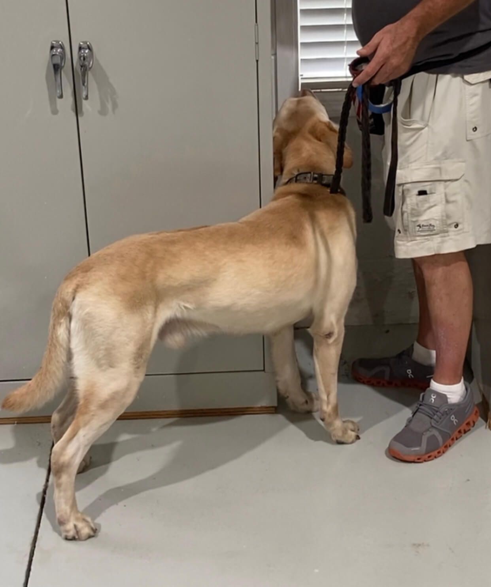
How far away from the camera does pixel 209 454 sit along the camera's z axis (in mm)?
2215

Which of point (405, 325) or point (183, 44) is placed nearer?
point (183, 44)

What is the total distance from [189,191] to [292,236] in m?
0.41

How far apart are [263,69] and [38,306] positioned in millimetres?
993

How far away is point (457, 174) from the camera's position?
77.5 inches

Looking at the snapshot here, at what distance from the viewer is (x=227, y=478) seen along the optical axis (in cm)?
209

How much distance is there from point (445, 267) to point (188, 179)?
791 millimetres

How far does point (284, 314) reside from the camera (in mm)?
2031

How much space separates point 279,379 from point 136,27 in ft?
3.77

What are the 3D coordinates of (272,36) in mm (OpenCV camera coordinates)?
(100, -948, 2711)

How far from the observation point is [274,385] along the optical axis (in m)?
2.39

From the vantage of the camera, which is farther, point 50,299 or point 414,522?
point 50,299

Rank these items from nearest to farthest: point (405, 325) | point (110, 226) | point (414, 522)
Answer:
point (414, 522) → point (110, 226) → point (405, 325)

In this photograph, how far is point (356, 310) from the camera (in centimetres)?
311

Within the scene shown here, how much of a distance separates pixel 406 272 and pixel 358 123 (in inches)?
40.7

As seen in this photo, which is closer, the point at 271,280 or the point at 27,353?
the point at 271,280

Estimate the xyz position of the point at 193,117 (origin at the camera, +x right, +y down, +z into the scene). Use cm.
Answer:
(-15, -51, 214)

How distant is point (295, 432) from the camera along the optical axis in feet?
7.59

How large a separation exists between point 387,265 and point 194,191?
114cm

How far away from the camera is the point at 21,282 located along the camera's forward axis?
227cm

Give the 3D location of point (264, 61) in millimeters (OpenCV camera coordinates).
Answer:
(55, -663, 2096)

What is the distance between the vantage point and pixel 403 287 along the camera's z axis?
3.09 meters

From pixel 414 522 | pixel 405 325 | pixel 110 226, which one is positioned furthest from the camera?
pixel 405 325
